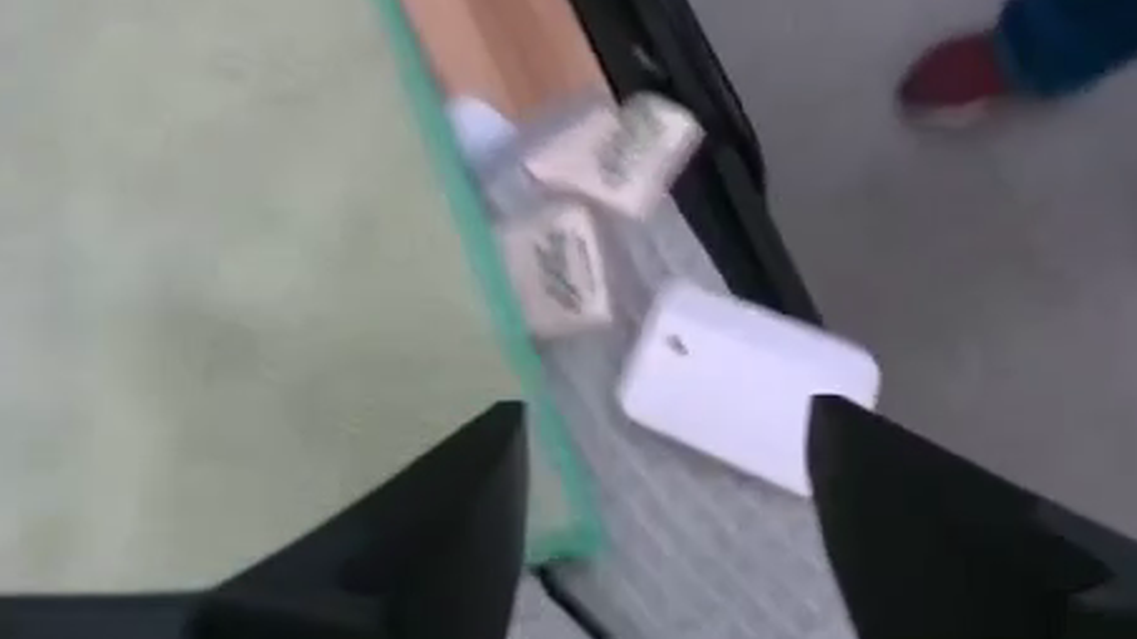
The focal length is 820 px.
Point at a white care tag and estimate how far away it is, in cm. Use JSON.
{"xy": [549, 242], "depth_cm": 19.6}
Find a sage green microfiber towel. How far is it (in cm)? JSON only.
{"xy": [147, 318], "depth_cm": 19.3}
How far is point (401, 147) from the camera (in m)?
0.20
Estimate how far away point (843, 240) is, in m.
0.96
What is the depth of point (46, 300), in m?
0.19
